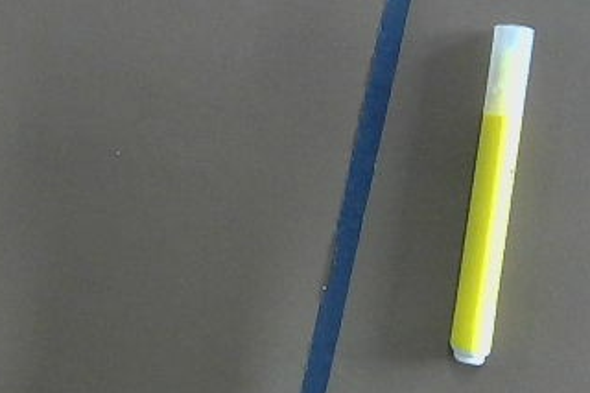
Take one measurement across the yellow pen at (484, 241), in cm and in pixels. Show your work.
Real size ≈ 13.1 cm
Edges: (468, 362), (515, 25)
Size in pixels = √((515 − 468)² + (362 − 25)²) = 340 px
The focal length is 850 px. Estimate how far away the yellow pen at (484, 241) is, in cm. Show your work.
Distance = focal length × real size / size in pixels = 850 × 13.1 / 340 = 32.8 cm
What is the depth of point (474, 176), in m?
0.334
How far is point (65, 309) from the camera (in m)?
0.343
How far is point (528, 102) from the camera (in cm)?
34.3
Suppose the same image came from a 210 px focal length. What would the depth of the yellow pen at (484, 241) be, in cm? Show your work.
Distance = focal length × real size / size in pixels = 210 × 13.1 / 340 = 8.1 cm
